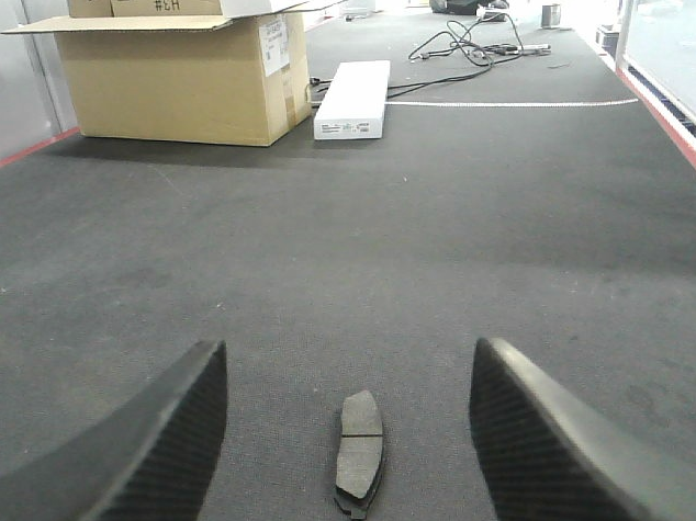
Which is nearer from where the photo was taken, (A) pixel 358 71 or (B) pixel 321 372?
(B) pixel 321 372

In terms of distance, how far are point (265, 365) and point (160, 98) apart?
778 millimetres

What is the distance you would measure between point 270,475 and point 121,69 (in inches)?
37.34

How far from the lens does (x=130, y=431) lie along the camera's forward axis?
0.266 ft

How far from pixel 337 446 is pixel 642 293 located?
1.233 feet

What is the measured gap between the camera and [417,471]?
1.341 ft

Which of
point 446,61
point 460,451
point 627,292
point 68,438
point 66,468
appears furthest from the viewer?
point 446,61

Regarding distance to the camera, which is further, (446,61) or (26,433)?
(446,61)

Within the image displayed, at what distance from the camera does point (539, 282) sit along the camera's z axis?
2.016 feet

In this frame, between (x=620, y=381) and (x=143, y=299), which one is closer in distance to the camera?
(x=620, y=381)

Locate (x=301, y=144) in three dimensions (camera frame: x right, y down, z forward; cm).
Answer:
(-9.5, -23.6, 109.3)

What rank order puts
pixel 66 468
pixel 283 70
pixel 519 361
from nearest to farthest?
pixel 66 468 < pixel 519 361 < pixel 283 70

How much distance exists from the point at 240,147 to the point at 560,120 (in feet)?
2.18

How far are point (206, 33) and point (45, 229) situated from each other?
1.498 feet

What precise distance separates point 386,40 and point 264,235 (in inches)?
66.92

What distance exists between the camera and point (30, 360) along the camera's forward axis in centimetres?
54.5

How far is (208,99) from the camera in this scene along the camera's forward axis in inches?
41.91

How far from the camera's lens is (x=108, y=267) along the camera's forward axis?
0.70 metres

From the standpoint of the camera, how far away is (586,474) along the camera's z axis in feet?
0.23

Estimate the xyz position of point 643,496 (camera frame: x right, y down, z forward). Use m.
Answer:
(0.034, 0.027, 0.064)

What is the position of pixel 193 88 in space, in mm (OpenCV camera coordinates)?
(-303, -340, 1061)

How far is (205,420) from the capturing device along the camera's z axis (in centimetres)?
10.4

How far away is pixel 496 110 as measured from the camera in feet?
4.00
